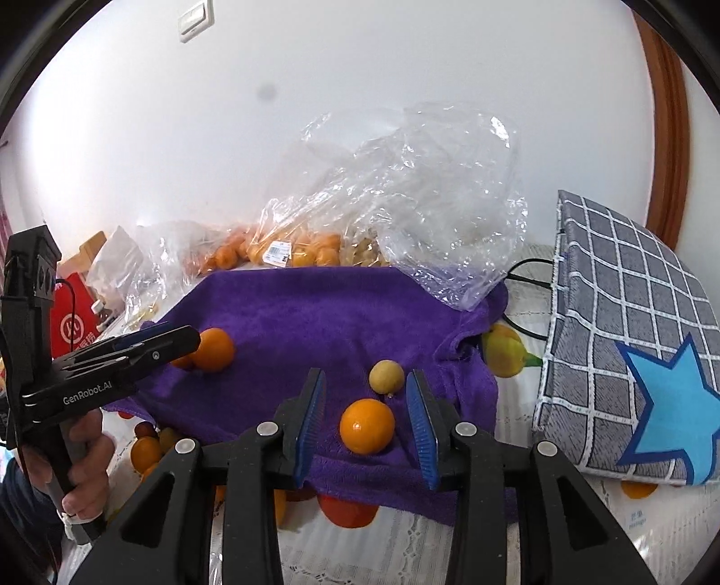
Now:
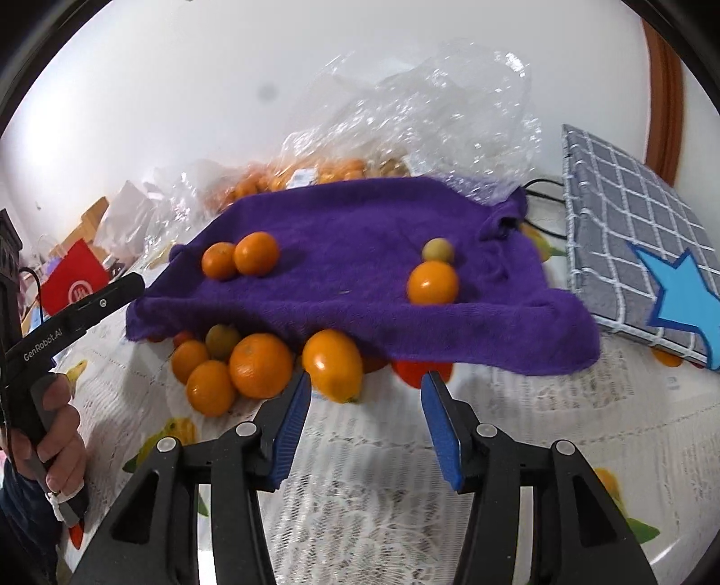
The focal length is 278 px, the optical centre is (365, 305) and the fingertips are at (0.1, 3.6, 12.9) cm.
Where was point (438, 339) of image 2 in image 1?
[363, 486]
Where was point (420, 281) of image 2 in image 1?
[352, 421]
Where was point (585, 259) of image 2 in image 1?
[558, 383]
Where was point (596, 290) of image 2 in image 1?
[562, 429]
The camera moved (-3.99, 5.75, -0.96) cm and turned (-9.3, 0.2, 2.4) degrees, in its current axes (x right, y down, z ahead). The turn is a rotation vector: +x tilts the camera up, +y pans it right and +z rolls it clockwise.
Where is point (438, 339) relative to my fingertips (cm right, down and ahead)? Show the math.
Match in image 1: (363, 486)
Lens distortion: too large to triangulate
Depth ≈ 14.3 cm
Right of the camera ≈ 3.9 cm
Down from the camera ≈ 1.8 cm
From the fingertips = (right, down, depth) - fingertips = (3.9, 1.8, 14.3) - (0.1, 3.6, 12.9) = (3.8, -1.8, 1.4) cm
Would the fingertips close on that exact spot? no
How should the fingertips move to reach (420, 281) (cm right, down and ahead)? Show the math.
Match in image 1: (352, 421)
Lens distortion: too large to triangulate
Depth ≈ 16.6 cm
Right of the camera = (x - centre x) × depth / focal length = (420 - 365) × 16.6 / 278 = 3.3 cm
Down from the camera = (y - centre y) × depth / focal length = (281 - 305) × 16.6 / 278 = -1.4 cm
From the fingertips = (right, down, depth) - fingertips = (3.3, -1.4, 16.6) - (0.1, 3.6, 12.9) = (3.2, -5.0, 3.7) cm
Would the fingertips close on that exact spot? no
